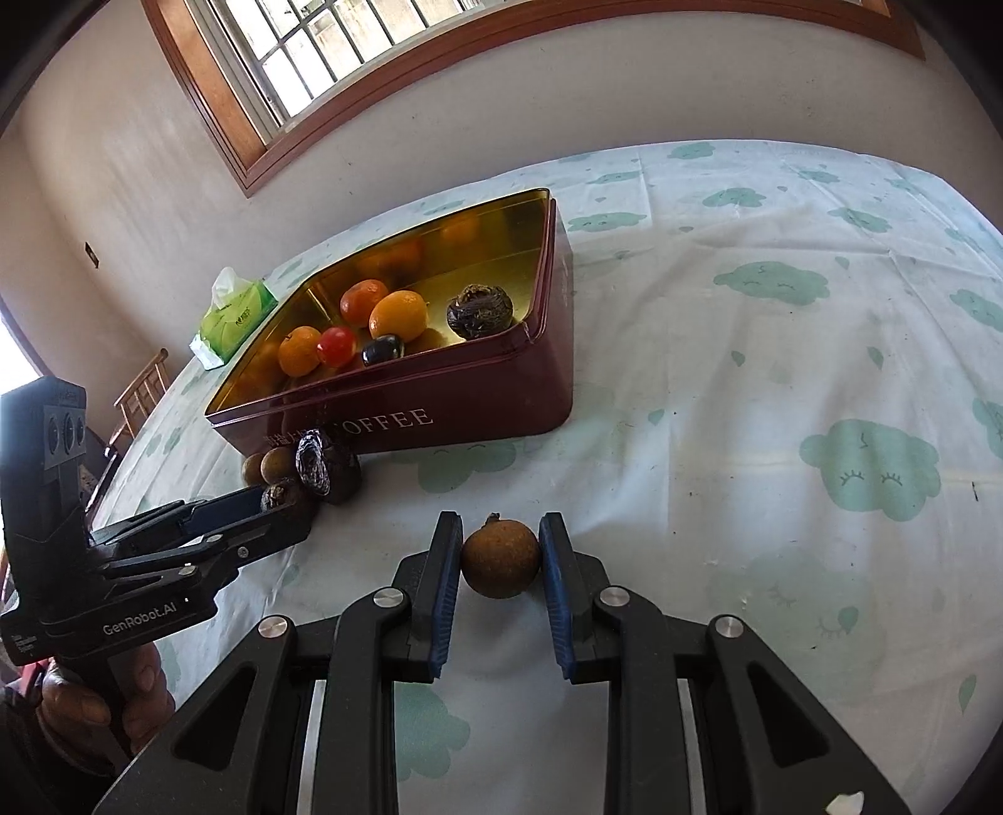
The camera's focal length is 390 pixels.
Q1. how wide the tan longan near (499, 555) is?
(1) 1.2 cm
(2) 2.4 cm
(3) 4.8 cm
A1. (2)

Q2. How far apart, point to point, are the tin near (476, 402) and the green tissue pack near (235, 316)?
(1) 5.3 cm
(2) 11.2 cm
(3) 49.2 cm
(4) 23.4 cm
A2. (3)

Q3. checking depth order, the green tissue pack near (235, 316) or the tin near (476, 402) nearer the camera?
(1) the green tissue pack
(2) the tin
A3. (2)

